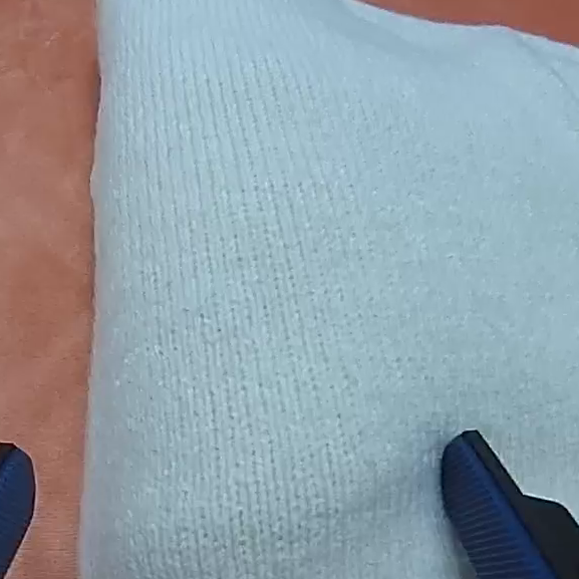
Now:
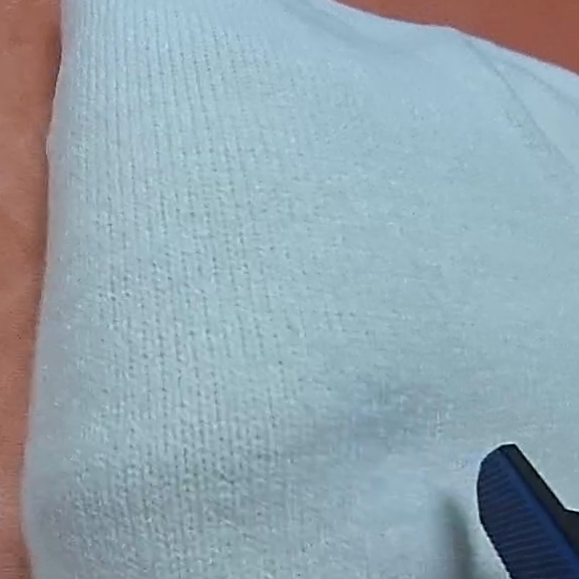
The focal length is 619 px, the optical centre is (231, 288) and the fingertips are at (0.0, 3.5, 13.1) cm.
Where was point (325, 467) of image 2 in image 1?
[385, 521]
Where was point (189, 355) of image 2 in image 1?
[241, 411]
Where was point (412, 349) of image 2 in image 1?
[473, 391]
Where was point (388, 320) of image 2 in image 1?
[448, 362]
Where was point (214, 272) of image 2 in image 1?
[264, 320]
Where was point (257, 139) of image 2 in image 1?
[304, 172]
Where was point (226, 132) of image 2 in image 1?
[270, 167]
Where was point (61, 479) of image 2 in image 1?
[115, 540]
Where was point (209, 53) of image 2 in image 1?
[248, 81]
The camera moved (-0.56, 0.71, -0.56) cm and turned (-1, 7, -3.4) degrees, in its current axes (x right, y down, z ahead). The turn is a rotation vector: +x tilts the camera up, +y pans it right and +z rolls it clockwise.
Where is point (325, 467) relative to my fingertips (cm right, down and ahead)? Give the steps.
In image 1: (385, 521)
Lens distortion: too large to triangulate
Estimated depth ≈ 11.9 cm
Right of the camera ≈ 1.9 cm
Down from the camera ≈ 3.6 cm
Offset = (right, down, depth) - fingertips = (1.9, 3.6, 11.9) - (0.0, 3.5, 13.1) = (1.9, 0.1, -1.2) cm
Would the fingertips close on that exact spot? yes
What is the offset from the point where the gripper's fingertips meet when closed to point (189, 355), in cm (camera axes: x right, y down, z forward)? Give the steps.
In image 1: (241, 411)
Lens distortion: small
Without the rotation = (241, 411) rotated by (1, -7, 3.4) degrees = (158, 399)
Disparity in y = 399 - 355 = 44 px
Pixels from centre = 399 - 288 = 111 px
Depth = (focal length · move down - pixels from centre · move ahead) / disparity = (619 · 0.71 - 111 · (-0.56)) / 44 = (439.49 - (-62.16)) / 44 = 501.65 / 44 = 11.4 cm
Right of the camera = (x - centre x) · depth / focal length = (189 - 231) · 11.4 / 619 = -0.8 cm
Down from the camera = (y - centre y) · depth / focal length = (355 - 288) · 11.4 / 619 = 1.2 cm
Offset = (right, down, depth) - fingertips = (-0.8, 1.2, 11.4) - (0.0, 3.5, 13.1) = (-0.8, -2.3, -1.7) cm
Would the fingertips close on that exact spot? no
